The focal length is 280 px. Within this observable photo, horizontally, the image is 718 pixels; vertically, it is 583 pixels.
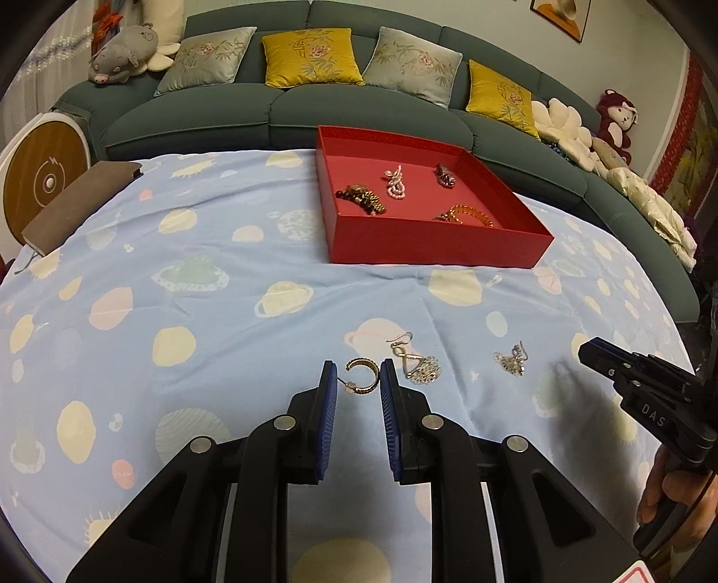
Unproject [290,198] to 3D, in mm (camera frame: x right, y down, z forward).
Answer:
(-77, -113, 285)

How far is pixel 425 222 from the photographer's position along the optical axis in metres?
0.207

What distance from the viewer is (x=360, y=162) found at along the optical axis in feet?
1.219

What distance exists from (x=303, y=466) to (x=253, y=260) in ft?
0.620

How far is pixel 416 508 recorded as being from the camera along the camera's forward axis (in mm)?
123

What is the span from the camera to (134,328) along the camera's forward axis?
0.155 meters

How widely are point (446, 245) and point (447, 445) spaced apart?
0.643 ft

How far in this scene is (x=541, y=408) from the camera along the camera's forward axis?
17.4cm

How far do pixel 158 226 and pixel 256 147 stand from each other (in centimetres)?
73.8

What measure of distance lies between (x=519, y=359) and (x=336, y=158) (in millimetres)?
350

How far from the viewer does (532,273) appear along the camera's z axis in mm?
281

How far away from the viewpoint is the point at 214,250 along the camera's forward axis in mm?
218

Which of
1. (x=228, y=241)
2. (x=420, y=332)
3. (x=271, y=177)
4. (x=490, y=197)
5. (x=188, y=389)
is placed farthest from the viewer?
(x=490, y=197)

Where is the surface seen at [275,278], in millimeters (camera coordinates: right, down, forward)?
(-66, -18, 210)

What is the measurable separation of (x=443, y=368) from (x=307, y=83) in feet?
3.913

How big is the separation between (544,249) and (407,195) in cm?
18.2

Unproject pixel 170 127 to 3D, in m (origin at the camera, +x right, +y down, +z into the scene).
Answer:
(-0.642, -0.588, 0.636)

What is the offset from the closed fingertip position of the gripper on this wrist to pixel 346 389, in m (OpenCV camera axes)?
(-0.009, 0.019, 0.034)

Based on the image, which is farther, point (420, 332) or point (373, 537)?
point (420, 332)

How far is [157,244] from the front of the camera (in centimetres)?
21.1

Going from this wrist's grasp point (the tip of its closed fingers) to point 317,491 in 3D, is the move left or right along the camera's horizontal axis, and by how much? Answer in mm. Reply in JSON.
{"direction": "left", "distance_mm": 23}

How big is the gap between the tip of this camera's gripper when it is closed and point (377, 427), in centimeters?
4.6

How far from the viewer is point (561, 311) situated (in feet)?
0.819

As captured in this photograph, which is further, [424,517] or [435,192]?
[435,192]

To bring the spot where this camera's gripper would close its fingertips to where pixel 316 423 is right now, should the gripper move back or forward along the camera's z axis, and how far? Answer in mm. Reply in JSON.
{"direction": "back", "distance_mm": 53}

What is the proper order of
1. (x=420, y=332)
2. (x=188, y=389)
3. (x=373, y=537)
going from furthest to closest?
1. (x=420, y=332)
2. (x=188, y=389)
3. (x=373, y=537)
